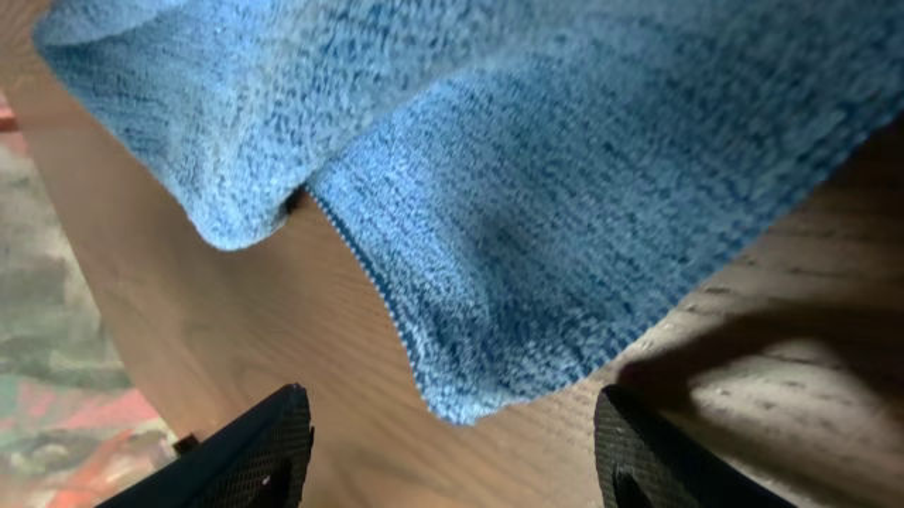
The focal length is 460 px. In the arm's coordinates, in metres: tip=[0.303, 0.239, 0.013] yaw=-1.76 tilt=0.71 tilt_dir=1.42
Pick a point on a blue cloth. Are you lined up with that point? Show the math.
Blue cloth: pixel (547, 150)
Spot straight below the gripper: (465, 403)
Offset right in the image ≈ 0.004 m
Offset up in the image ≈ 0.052 m
Image right, in the arm's axes = (cos(yaw), sin(yaw)) = (cos(-1.76), sin(-1.76)) = (-0.188, -0.982)
Image up, in the arm's axes = (-sin(yaw), cos(yaw)) = (0.982, -0.188)
Move = offset right * image right + offset up * image up = 0.004 * (-0.188, -0.982) + 0.052 * (0.982, -0.188) = (0.050, -0.014) m
Goal = tip + move = (0.303, 0.239) + (0.050, -0.014) = (0.353, 0.225) m
Distance to move = sqrt(0.050^2 + (-0.014)^2) = 0.052 m
Lined up (within 0.02 m)? 0.052 >= 0.02, so no
